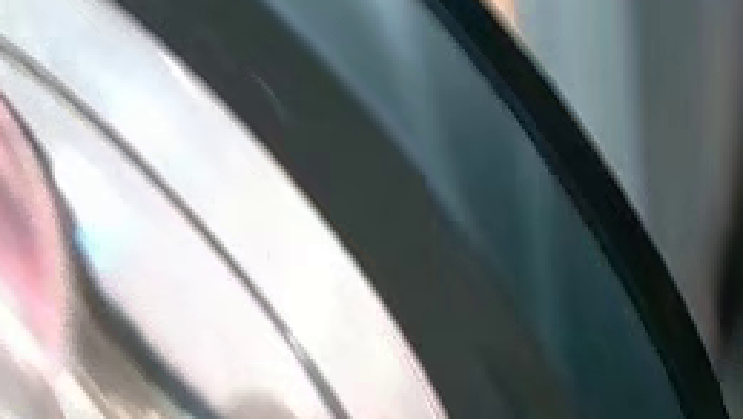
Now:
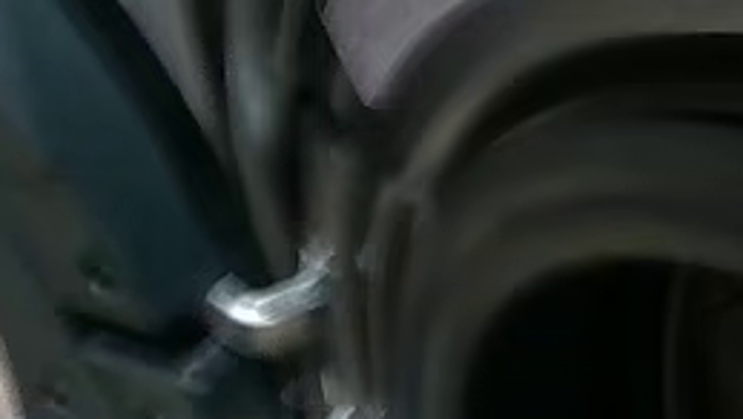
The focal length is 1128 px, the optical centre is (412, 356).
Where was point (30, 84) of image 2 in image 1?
[565, 317]
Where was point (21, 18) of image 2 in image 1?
[567, 261]
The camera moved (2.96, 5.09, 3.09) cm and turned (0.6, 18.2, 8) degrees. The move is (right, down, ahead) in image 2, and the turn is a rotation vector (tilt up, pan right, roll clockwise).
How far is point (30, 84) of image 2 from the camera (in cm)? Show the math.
Match in image 1: (565, 317)
Lens distortion: small
With the camera's turn undone = (565, 317) rotated by (-0.6, -18.2, -8) degrees = (198, 333)
Disparity in y = 333 - 84 = 249 px
Pixels from centre = 333 - 356 = -23 px
Depth = (focal length * move down - pixels from centre * move ahead) / disparity = (1128 * 5.09 - (-23) * 3.09) / 249 = (5741.52 - (-71.07)) / 249 = 5812.59 / 249 = 23.3 cm
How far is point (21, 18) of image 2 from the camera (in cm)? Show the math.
Match in image 1: (567, 261)
Lens distortion: small
With the camera's turn undone = (567, 261) rotated by (-0.6, -18.2, -8) degrees = (192, 277)
Disparity in y = 277 - 18 = 259 px
Pixels from centre = 277 - 356 = -79 px
Depth = (focal length * move down - pixels from centre * move ahead) / disparity = (1128 * 5.09 - (-79) * 3.09) / 259 = (5741.52 - (-244.11)) / 259 = 5985.63 / 259 = 23.1 cm
